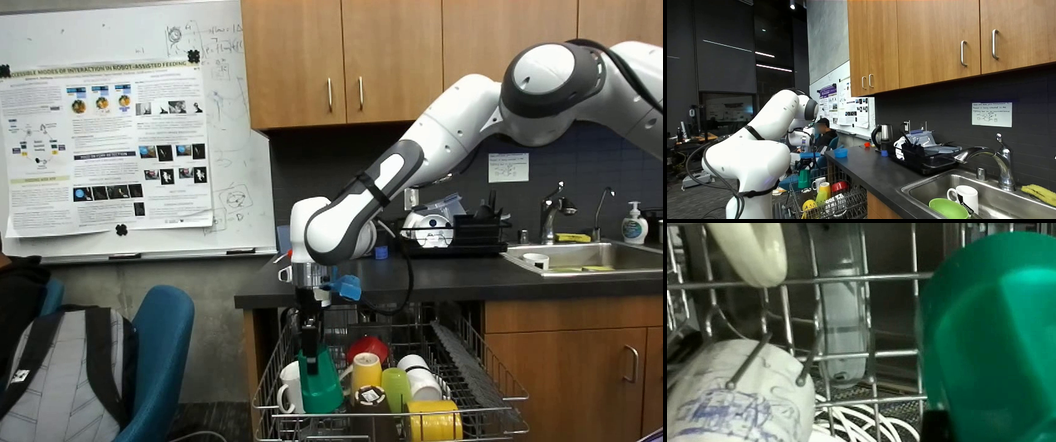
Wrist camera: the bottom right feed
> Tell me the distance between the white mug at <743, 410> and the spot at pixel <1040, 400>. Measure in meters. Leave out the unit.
0.186
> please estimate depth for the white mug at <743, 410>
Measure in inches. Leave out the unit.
10.9
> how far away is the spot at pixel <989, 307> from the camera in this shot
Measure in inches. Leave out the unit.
6.3
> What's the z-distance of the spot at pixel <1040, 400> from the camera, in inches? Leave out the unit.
4.9
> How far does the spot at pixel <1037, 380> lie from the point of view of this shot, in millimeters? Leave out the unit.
129
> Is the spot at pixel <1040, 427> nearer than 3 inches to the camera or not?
no
